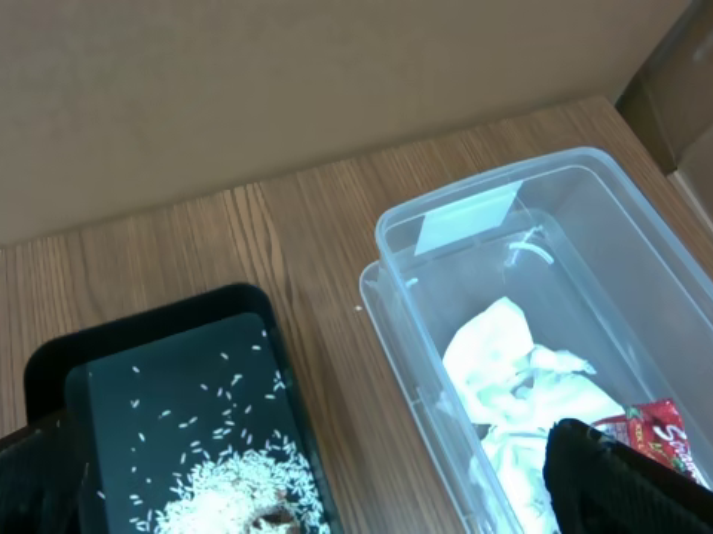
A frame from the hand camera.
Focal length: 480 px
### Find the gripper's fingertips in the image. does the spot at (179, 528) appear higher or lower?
lower

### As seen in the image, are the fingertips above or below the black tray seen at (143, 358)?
below

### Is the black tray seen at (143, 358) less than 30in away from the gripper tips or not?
yes

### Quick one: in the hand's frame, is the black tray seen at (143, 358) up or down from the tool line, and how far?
6.6in down

